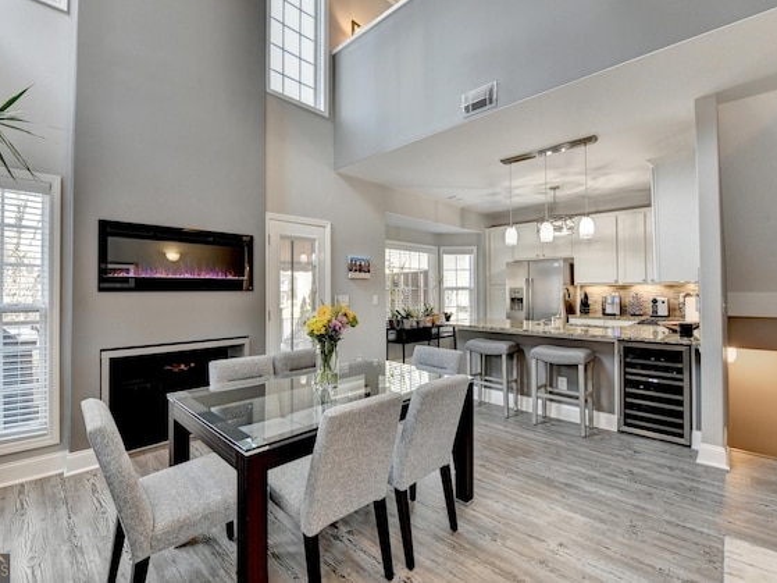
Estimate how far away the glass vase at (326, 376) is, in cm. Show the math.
Opposite edges: (326, 340), (326, 404)
Physical span ≈ 38.3 cm
Span in pixels = 404 − 340 = 64 px
Focal length ≈ 390 px
Distance from the camera = focal length × physical span / span in pixels = 390 × 38.3 / 64 = 233.4 cm
